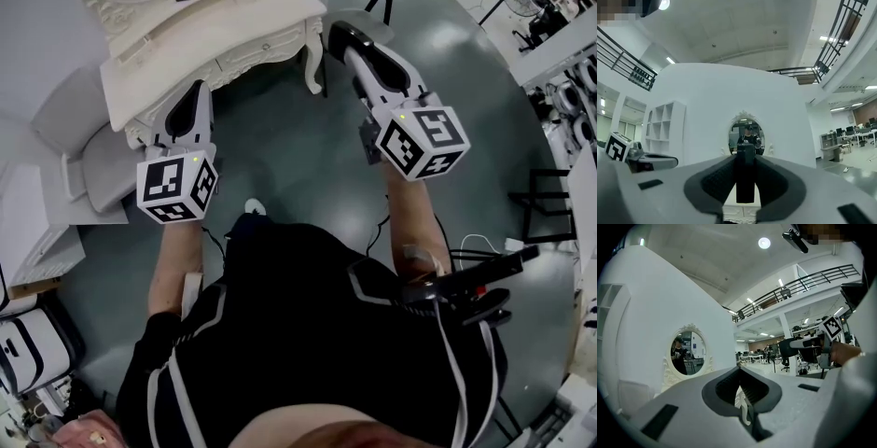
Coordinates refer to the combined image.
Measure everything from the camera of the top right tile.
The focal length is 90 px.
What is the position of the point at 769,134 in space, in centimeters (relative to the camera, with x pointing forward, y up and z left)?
(96.1, -26.3, -37.4)

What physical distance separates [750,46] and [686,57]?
369.8 centimetres

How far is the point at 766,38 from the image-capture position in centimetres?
341.0

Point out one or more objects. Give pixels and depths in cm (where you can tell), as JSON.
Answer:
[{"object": "white vanity", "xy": [742, 212]}, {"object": "slim black makeup stick", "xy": [745, 182], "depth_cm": 9.3}]

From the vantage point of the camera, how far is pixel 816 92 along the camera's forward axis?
7.558 ft

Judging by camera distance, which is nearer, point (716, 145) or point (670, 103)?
point (716, 145)

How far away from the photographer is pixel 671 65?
2.255 metres

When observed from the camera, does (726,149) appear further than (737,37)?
No

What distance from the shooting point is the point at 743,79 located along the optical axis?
1313 millimetres

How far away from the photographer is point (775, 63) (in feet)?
15.920

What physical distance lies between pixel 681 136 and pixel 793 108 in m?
1.734

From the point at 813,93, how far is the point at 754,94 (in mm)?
2684

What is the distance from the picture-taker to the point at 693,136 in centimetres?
128.2

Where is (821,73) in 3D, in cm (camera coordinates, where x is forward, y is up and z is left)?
(236.6, 155.1, -326.3)

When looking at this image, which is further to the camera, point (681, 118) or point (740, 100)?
point (681, 118)

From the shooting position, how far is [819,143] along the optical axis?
2714mm

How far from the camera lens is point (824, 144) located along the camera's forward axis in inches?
101.99

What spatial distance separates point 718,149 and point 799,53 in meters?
5.268
